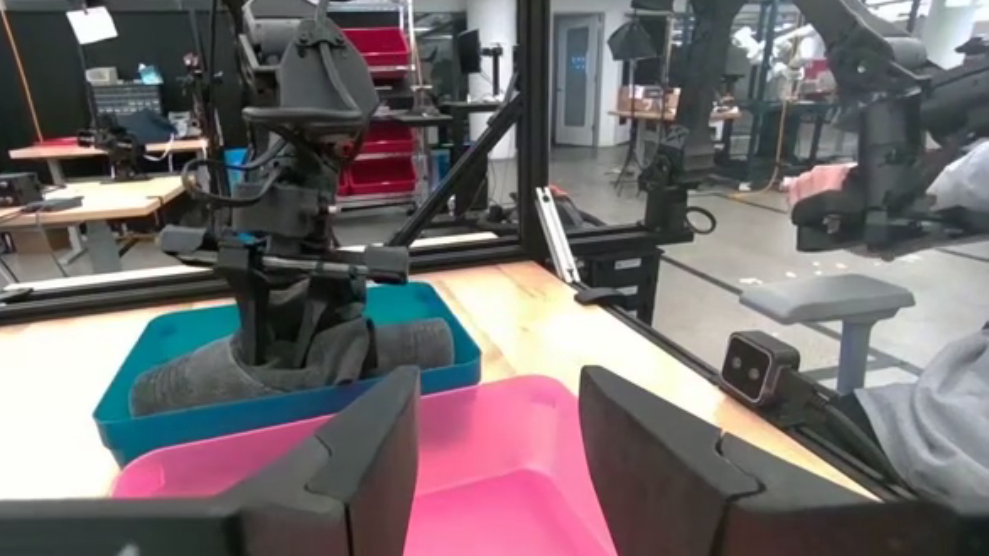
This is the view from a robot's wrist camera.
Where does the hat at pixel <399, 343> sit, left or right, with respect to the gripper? left
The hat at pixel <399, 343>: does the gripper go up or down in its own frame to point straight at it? down
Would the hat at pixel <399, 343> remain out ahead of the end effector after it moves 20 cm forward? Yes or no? yes
